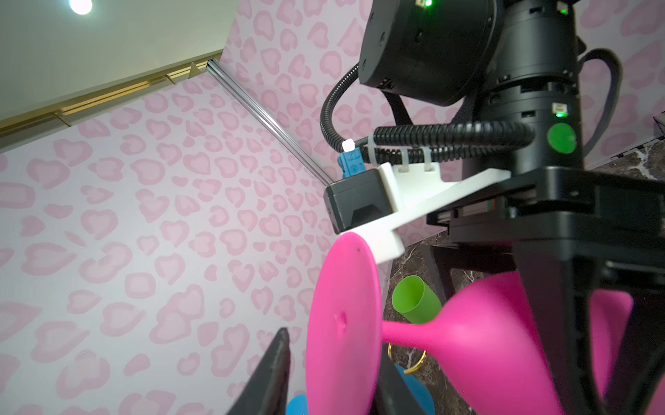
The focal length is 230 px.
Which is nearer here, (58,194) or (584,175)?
(584,175)

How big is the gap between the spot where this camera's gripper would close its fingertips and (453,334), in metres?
0.063

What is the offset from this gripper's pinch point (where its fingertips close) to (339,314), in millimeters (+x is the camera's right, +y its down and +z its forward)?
(8, -7, 9)

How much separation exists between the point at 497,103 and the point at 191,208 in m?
0.649

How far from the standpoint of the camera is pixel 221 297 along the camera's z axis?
0.554 m

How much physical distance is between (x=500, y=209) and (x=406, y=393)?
91 millimetres

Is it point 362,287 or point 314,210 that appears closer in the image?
point 362,287

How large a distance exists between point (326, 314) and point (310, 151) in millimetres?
822

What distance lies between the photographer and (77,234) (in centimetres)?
45.8

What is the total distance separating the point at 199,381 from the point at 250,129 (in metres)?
0.691

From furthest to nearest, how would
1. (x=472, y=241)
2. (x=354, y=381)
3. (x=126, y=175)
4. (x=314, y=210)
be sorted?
(x=314, y=210) → (x=126, y=175) → (x=472, y=241) → (x=354, y=381)

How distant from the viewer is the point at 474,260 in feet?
0.589

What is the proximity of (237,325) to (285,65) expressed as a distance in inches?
28.28

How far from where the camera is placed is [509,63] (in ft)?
0.416

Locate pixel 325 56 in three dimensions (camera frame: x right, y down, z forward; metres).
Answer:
(0.005, -0.421, 0.691)

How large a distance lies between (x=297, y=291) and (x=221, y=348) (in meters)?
0.227

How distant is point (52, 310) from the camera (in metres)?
0.399

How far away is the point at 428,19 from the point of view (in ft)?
0.371

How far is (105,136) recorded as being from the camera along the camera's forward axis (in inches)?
22.05

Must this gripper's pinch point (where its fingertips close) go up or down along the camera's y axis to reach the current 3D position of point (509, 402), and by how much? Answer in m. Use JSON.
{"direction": "down", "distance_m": 0.026}

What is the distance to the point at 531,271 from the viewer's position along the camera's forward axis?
93 millimetres

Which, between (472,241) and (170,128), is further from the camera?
(170,128)

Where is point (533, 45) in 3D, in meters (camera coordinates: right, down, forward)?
(0.111, -0.080, 0.123)

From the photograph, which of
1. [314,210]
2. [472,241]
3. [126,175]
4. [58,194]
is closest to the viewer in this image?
[472,241]

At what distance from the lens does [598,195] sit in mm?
89

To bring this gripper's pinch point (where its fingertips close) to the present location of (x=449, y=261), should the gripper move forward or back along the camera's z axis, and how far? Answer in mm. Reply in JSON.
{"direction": "forward", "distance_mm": 85}

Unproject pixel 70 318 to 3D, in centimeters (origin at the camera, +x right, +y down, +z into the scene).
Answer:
(-44.4, 18.3, 40.6)
